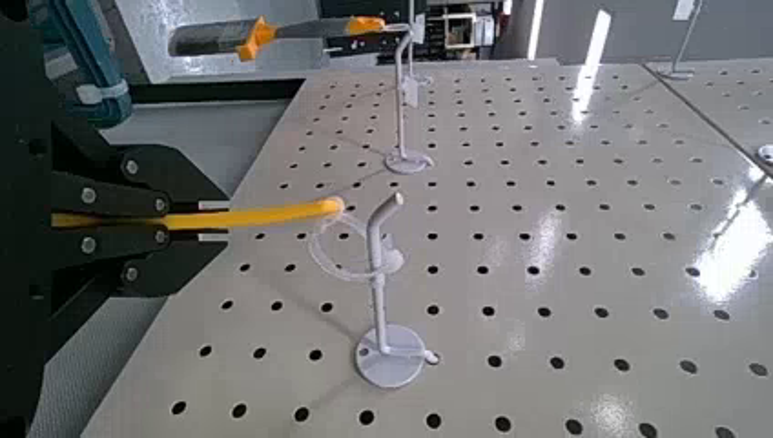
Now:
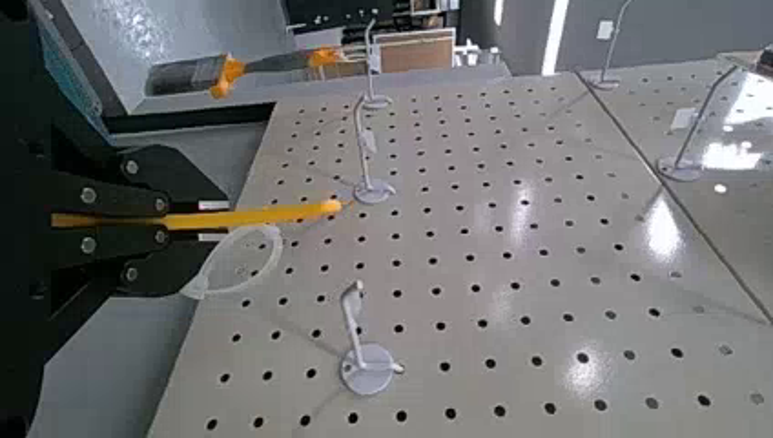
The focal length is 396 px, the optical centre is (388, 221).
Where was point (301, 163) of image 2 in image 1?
[327, 132]
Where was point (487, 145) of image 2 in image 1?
[541, 124]
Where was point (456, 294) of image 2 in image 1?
[508, 276]
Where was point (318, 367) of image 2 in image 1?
[325, 349]
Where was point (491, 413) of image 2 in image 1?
[562, 428]
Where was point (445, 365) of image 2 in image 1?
[495, 360]
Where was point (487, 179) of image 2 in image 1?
[543, 157]
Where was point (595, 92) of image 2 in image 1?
[666, 81]
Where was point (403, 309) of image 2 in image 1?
[440, 288]
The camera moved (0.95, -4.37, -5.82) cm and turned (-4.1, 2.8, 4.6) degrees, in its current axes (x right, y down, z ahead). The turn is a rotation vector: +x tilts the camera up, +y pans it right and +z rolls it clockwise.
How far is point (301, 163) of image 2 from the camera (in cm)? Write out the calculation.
Same point in image 1: (327, 132)
Lens distortion: small
With the camera's turn undone = (327, 132) rotated by (4.1, -2.8, -4.6) degrees = (297, 107)
Parallax in y = 107 - 163 = -56 px
Pixels from centre = 107 - 221 = -114 px
Depth = (focal length · move down - pixels from centre · move ahead) / parallax = (396 · (-4.37) - (-114) · (-5.82)) / (-56) = (-1730.52 - 663.48) / (-56) = -2394 / (-56) = 42.8 cm
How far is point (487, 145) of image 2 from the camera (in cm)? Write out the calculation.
Same point in image 1: (541, 124)
Lens distortion: small
With the camera's turn undone = (541, 124) rotated by (4.1, -2.8, -4.6) degrees = (513, 84)
Parallax in y = 84 - 145 = -61 px
Pixels from centre = 84 - 221 = -137 px
Depth = (focal length · move down - pixels from centre · move ahead) / parallax = (396 · (-4.37) - (-137) · (-5.82)) / (-61) = (-1730.52 - 797.34) / (-61) = -2527.86 / (-61) = 41.4 cm
